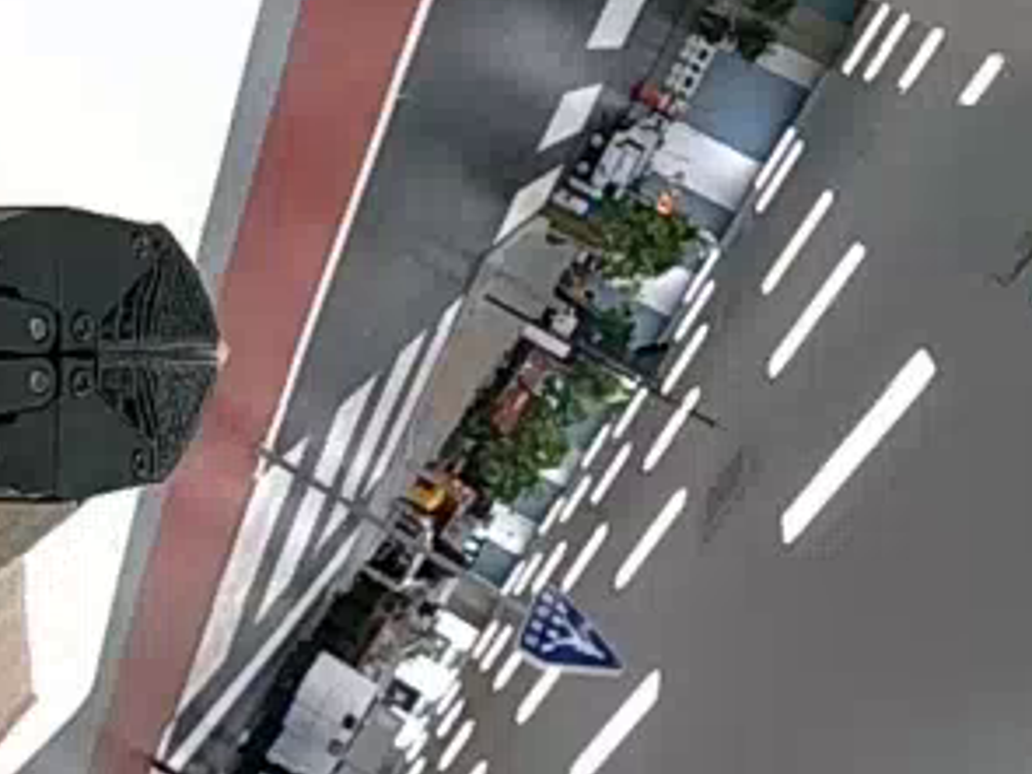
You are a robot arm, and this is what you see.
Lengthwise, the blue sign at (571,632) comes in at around 47.2 cm.
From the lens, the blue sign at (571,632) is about 349.2 cm away.
